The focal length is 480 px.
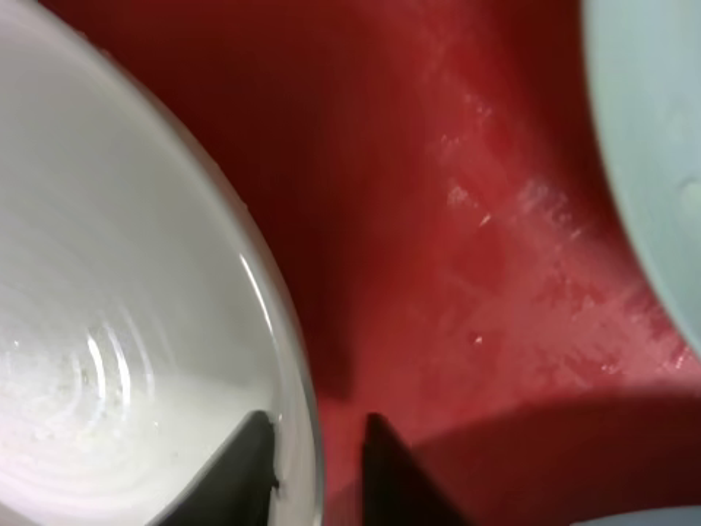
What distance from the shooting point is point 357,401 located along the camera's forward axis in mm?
109

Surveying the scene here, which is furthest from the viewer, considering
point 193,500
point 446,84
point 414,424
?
point 414,424

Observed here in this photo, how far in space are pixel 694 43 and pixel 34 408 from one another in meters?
0.15

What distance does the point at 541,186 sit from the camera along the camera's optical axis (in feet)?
0.28

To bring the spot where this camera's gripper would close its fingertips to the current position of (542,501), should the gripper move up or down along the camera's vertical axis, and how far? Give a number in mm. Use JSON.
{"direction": "down", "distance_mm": 19}

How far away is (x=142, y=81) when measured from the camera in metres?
0.09

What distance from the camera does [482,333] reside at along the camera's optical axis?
0.10m

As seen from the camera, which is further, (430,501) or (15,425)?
(15,425)

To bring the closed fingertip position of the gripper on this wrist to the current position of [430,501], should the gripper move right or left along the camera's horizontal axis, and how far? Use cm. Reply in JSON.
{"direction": "right", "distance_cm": 1.8}

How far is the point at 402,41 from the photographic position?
0.08 meters

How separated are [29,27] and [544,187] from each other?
99mm

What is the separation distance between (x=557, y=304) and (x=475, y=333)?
0.02m

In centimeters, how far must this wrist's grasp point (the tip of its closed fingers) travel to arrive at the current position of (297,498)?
3.2

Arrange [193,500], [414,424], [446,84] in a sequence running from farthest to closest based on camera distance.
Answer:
[414,424], [446,84], [193,500]

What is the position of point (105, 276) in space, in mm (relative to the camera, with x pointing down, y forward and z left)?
(3, 98, 52)

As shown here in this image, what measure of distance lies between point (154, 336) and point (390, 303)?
52 millimetres

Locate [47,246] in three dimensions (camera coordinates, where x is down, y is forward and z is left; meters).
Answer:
(-0.004, 0.097, 0.065)

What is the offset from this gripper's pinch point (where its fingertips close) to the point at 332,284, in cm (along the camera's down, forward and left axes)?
(-3.0, 0.4, -0.4)

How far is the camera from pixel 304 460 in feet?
0.37

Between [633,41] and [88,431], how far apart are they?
13.4 centimetres

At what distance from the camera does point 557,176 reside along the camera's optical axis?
0.273ft

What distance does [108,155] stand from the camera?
0.09 metres

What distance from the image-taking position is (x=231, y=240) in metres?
0.09

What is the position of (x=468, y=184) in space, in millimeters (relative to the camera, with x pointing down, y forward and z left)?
(-14, 86, -21)

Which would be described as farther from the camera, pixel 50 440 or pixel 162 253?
pixel 50 440
